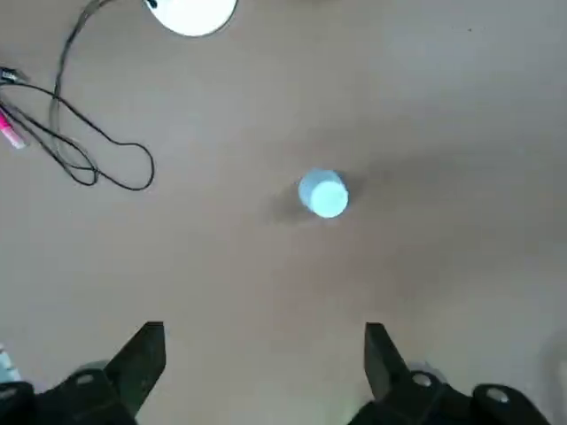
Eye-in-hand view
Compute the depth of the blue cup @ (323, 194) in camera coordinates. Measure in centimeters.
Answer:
50.7 centimeters.
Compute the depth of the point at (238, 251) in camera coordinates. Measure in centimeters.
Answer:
60.7 centimeters.
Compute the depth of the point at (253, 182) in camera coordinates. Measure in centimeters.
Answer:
58.0 centimeters.
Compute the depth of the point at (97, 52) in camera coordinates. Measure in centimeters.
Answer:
52.0 centimeters.
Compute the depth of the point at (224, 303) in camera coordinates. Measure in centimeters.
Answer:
62.9 centimeters.
